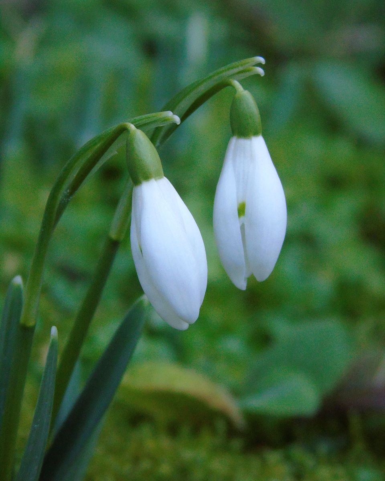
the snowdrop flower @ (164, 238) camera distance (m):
0.12
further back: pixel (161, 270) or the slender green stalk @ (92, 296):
slender green stalk @ (92, 296)
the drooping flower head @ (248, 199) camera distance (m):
0.13
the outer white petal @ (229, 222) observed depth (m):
0.13
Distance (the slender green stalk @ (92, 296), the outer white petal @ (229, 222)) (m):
0.03
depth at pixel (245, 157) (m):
0.13
